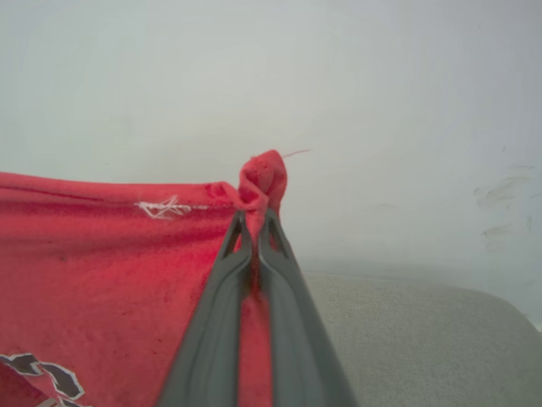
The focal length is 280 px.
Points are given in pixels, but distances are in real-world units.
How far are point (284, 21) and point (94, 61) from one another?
0.390 m

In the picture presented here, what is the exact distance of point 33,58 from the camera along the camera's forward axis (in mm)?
546

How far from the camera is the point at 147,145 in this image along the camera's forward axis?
606 millimetres

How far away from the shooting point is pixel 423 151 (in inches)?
19.66

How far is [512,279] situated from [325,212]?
0.423 m

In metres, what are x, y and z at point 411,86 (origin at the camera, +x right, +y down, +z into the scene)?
(0.222, -0.186, 0.448)

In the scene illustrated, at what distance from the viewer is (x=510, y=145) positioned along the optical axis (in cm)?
46.4

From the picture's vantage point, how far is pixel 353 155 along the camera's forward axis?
0.530m

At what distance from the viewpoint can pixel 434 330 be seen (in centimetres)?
41.9

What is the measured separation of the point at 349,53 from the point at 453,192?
31.7cm

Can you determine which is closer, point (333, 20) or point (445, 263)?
point (333, 20)

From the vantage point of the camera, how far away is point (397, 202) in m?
0.565

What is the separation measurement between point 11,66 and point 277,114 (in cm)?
62.2

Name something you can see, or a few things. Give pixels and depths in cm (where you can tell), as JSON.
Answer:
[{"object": "garment", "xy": [62, 243]}, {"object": "pale wall", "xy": [401, 113], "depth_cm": 47.2}, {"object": "grey cushion", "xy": [429, 333], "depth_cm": 41.6}]

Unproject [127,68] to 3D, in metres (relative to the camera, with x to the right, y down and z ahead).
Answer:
(-0.283, -0.267, 0.521)

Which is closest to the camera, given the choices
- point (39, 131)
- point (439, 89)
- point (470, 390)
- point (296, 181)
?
point (470, 390)

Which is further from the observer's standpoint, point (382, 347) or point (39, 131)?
point (39, 131)

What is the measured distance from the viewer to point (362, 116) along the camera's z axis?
1.603 feet
